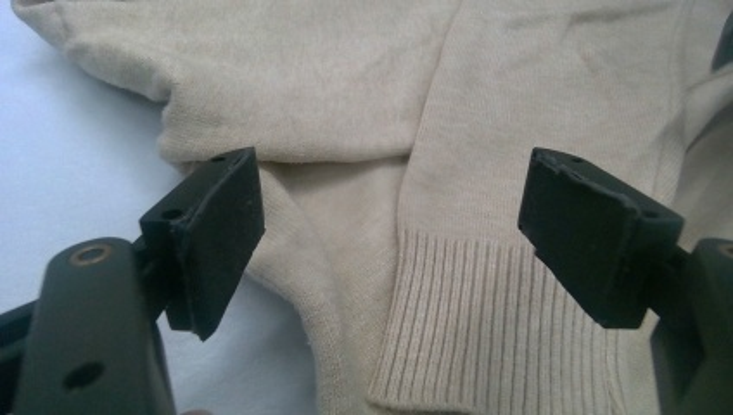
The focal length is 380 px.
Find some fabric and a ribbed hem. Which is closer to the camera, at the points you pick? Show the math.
Fabric: pixel (393, 99), depth: about 18.3 cm
Ribbed hem: pixel (495, 350), depth: about 13.0 cm
Compare the depths: 13.0 < 18.3
Closer: ribbed hem
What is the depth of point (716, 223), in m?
0.170
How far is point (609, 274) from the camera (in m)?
0.082
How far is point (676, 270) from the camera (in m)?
0.074
